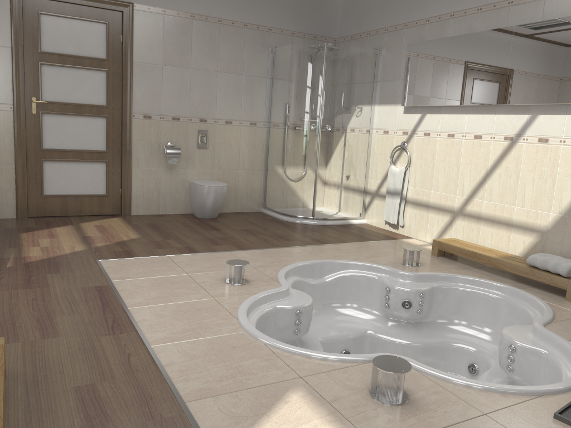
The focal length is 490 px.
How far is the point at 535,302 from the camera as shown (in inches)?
125

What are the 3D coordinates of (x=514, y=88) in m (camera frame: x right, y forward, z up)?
(1.78, 3.84, 0.98)

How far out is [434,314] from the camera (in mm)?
3628

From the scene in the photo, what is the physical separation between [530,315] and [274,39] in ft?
13.2

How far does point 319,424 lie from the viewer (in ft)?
5.59

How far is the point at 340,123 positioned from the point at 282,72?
890mm

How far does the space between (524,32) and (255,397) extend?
3413 mm

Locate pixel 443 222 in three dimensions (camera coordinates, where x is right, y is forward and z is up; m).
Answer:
(1.48, 4.62, -0.08)

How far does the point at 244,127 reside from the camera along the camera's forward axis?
18.7ft

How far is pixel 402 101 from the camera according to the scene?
16.2 feet

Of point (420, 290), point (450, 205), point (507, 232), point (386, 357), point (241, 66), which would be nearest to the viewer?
point (386, 357)

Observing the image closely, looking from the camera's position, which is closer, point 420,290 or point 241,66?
point 420,290

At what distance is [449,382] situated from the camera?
6.76 ft

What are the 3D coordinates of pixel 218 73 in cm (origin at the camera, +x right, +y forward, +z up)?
(-73, 543, 155)

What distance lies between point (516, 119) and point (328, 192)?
2.05 meters

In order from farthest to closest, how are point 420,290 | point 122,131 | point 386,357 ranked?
point 122,131 → point 420,290 → point 386,357

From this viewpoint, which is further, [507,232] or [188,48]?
[188,48]

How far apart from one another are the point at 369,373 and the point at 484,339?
5.71 feet

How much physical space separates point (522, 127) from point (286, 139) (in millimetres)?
2417

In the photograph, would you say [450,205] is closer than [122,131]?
Yes

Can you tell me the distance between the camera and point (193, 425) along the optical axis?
1.65m

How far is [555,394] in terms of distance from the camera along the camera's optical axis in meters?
2.01

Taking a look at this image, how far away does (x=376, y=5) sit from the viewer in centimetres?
538
